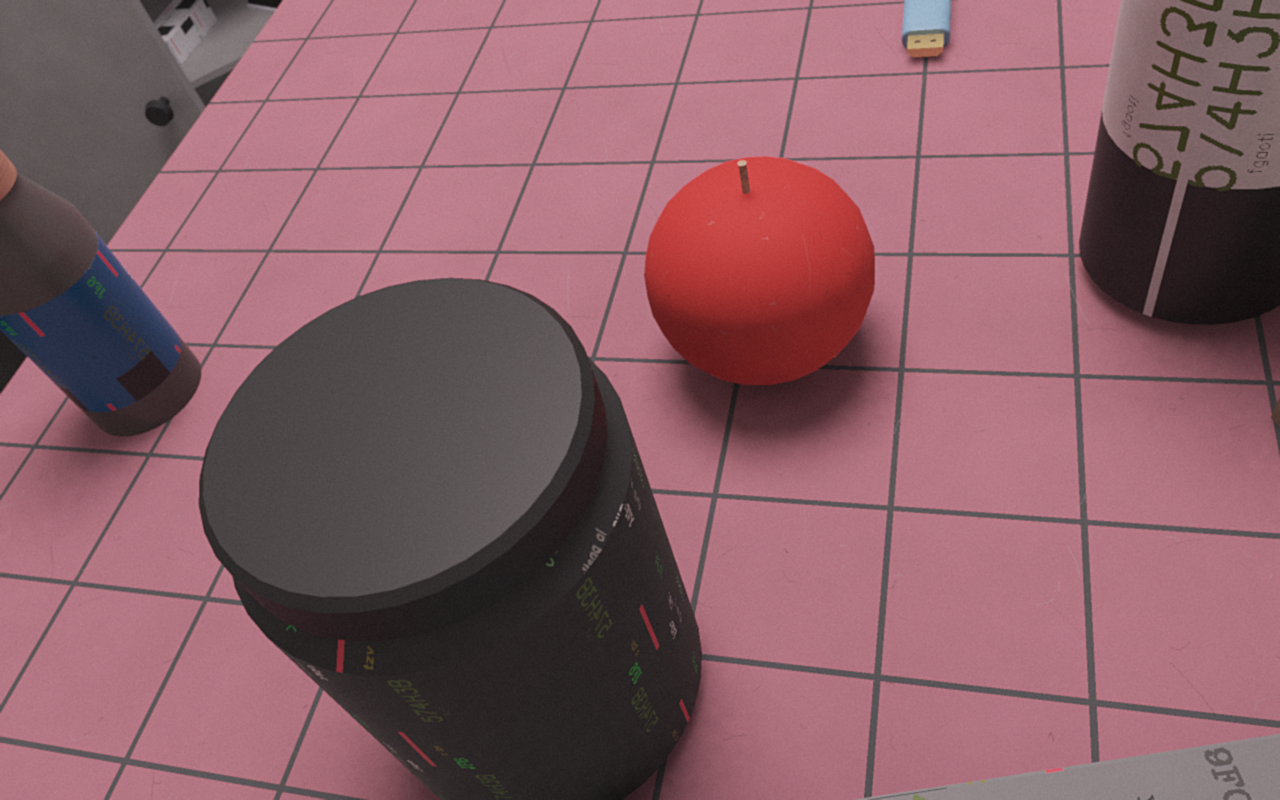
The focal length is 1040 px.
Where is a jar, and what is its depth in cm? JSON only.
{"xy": [459, 542], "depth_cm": 17.8}
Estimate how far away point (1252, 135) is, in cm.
25.9
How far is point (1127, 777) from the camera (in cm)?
22.6
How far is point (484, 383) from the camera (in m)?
0.199
